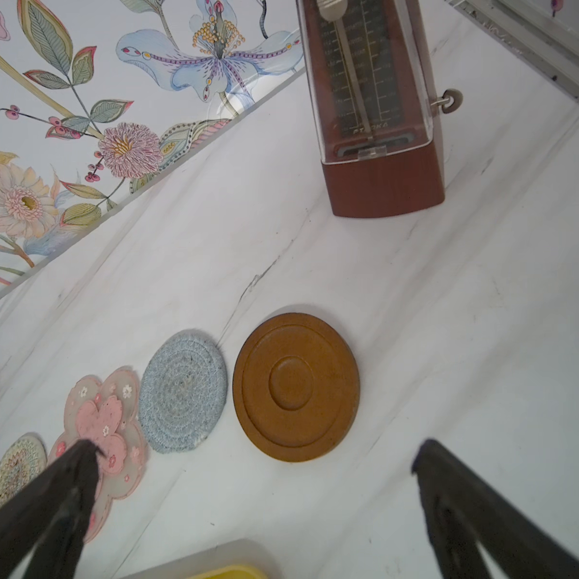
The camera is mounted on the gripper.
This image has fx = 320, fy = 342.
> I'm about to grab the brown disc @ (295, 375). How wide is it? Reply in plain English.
The real width of the brown disc @ (295, 375) is roughly 4.2 inches.
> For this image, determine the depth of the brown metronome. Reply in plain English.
The distance between the lens and the brown metronome is 7.5 inches.
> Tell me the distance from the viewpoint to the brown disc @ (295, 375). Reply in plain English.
The brown disc @ (295, 375) lies at roughly 10.5 inches from the camera.
